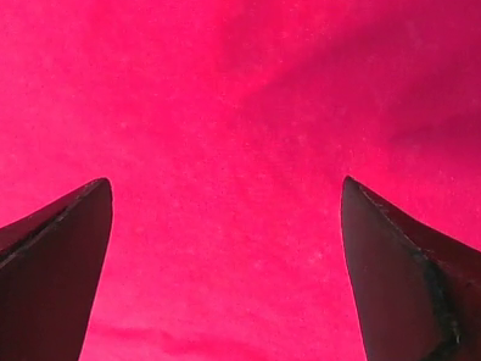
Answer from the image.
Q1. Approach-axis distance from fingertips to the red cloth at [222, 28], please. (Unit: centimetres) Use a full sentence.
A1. The fingertips would draw even with the red cloth at [222, 28] after a forward move of 5.5 centimetres.

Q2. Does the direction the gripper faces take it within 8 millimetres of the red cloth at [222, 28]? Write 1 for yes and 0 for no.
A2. 0

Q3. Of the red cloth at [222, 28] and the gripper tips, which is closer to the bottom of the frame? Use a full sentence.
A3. The gripper tips are closer to the bottom edge than the red cloth at [222, 28].

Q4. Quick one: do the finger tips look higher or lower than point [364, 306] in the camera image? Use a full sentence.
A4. The finger tips are higher in the camera image.

